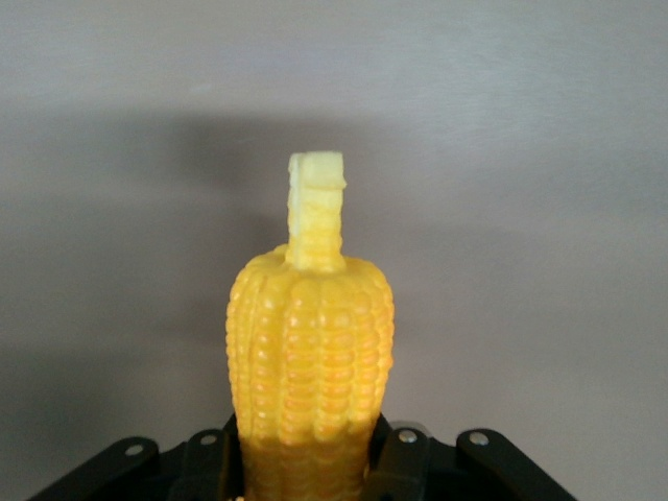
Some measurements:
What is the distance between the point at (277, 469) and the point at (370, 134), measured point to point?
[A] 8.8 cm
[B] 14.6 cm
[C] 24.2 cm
B

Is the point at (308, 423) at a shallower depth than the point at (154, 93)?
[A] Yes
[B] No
A

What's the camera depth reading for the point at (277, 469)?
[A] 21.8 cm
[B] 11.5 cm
B

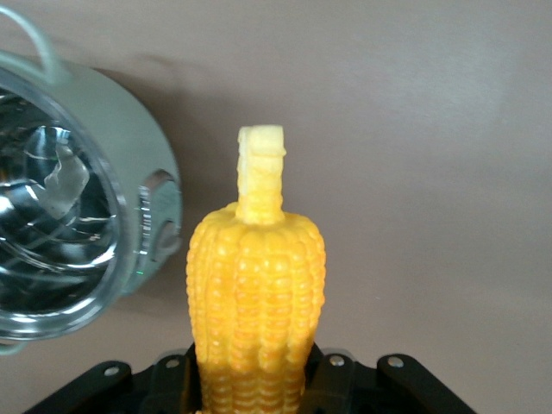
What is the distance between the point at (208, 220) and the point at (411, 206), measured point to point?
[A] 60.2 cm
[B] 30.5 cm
B

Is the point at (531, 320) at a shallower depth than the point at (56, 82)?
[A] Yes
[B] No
B

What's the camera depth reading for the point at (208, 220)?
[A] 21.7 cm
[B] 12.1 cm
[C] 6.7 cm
B

